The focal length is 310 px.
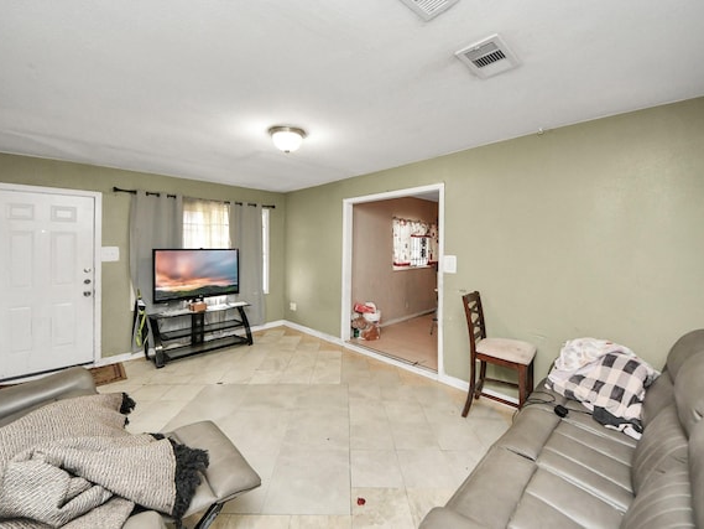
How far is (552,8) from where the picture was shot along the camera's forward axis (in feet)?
4.23

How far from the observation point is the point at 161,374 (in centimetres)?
328

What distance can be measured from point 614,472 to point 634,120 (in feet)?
7.32

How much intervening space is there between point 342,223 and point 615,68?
3.11 m

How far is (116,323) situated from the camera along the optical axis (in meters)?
3.63

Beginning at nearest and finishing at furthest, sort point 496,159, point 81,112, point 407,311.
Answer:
point 81,112
point 496,159
point 407,311

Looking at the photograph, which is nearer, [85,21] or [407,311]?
[85,21]

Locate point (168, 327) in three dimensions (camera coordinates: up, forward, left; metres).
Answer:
(-0.83, 3.94, 2.43)

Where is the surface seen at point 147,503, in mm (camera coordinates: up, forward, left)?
(-823, 1024, 707)

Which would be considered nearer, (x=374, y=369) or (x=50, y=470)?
(x=50, y=470)

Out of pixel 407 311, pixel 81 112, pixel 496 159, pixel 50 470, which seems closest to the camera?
pixel 50 470

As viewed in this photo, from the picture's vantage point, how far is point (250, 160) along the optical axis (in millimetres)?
3335

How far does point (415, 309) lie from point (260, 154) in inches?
166

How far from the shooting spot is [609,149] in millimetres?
2306

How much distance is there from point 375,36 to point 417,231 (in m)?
4.92

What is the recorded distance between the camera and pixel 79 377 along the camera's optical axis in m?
1.90

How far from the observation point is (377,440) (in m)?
2.25

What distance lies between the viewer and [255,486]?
1.28 m

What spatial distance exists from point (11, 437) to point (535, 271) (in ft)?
10.7

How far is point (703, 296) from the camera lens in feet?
6.68

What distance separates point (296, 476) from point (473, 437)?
1.33m

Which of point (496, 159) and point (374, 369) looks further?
point (374, 369)

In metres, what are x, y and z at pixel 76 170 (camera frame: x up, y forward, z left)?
(1.06, 3.30, 3.11)
